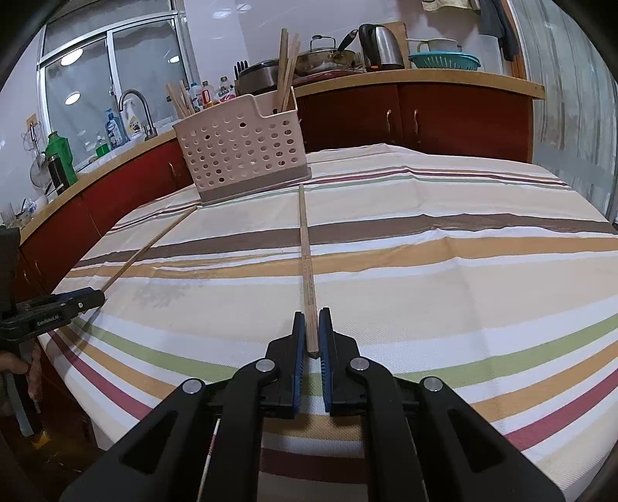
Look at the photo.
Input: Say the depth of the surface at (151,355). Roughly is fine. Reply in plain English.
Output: The surface at (151,355) lies at roughly 5 inches from the camera.
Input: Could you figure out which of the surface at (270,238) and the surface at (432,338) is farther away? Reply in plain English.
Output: Of the pair the surface at (270,238) and the surface at (432,338), the one farther out is the surface at (270,238).
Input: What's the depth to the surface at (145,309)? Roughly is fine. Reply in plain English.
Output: From the viewpoint of this photo, the surface at (145,309) is 7 inches away.
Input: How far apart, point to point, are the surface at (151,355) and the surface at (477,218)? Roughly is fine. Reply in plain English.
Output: The 3D distance between the surface at (151,355) and the surface at (477,218) comes to 11 inches.
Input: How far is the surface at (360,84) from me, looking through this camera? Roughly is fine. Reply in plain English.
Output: The distance from the camera to the surface at (360,84) is 21 inches.
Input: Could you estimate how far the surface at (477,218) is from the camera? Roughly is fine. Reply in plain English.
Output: The surface at (477,218) sits 7 inches from the camera.
